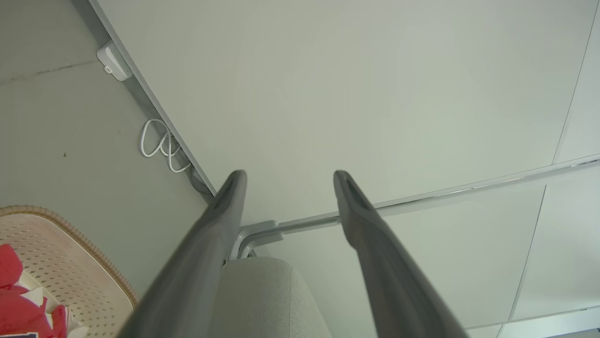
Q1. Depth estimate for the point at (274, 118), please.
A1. 71.0 cm.

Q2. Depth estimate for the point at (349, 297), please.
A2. 127.4 cm.

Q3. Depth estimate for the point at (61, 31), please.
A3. 51.2 cm.

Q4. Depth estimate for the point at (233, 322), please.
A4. 57.6 cm.

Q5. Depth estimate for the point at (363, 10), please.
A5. 54.8 cm.

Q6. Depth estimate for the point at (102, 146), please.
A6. 56.7 cm.

